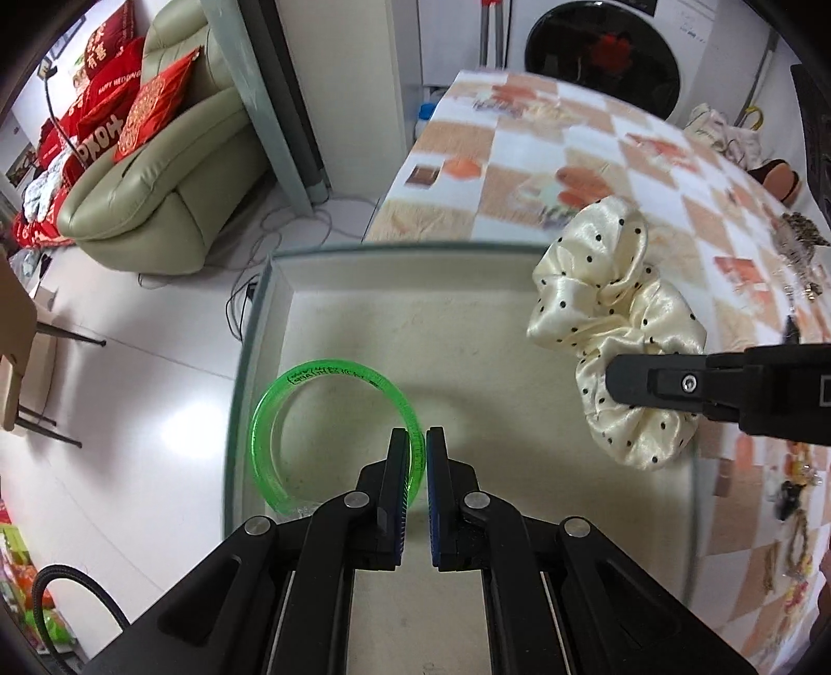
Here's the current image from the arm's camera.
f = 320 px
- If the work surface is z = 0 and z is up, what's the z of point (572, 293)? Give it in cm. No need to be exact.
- 6 cm.
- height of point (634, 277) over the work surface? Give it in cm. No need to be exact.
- 7 cm.
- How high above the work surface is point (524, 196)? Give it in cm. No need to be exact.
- 0 cm.
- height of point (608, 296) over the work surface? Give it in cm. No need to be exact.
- 6 cm.
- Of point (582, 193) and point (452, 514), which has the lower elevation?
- Point (582, 193).
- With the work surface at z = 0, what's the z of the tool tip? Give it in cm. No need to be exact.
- 2 cm.
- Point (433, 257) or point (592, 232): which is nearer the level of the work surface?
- Point (433, 257).
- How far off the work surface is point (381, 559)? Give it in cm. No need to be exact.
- 8 cm.
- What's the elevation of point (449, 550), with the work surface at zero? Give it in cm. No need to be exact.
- 8 cm.
